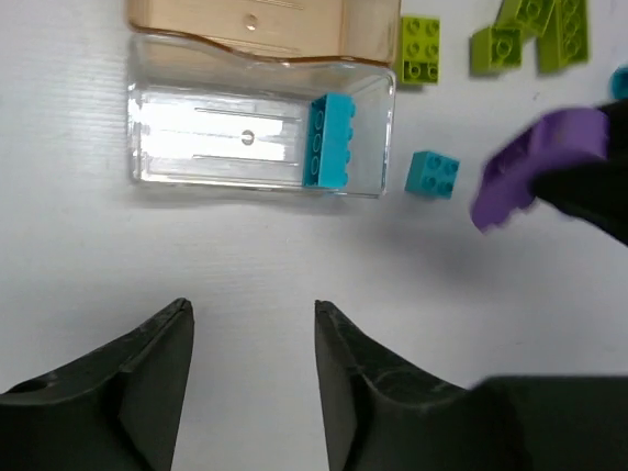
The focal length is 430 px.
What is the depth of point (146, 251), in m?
0.305
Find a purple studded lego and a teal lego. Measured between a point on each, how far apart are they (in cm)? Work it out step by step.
Purple studded lego: at (570, 136), depth ≈ 17.6 cm
Teal lego: at (332, 133), depth ≈ 29.5 cm
Gap across the image ≈ 8.9 cm
Depth gap = 29.5 - 17.6 = 11.9 cm
Straight-line distance = sqrt(gap across the image^2 + depth gap^2) = sqrt(8.9^2 + 11.9^2) = 14.9 cm
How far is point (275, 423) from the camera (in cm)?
35.0
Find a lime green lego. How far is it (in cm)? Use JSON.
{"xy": [416, 67], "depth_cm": 31.9}
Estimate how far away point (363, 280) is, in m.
0.354
